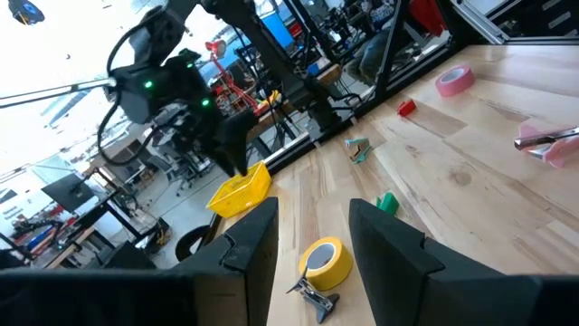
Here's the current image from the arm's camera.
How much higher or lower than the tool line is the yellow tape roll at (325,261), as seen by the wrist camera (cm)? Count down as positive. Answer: +17
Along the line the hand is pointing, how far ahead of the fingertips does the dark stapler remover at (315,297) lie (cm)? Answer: 16
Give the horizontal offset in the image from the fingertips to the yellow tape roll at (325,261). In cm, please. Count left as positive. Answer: -3
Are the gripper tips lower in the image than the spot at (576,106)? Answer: yes
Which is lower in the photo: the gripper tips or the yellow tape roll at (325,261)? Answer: the yellow tape roll at (325,261)
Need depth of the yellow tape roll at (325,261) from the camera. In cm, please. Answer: 35
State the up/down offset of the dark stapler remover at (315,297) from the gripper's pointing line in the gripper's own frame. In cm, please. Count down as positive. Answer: +19
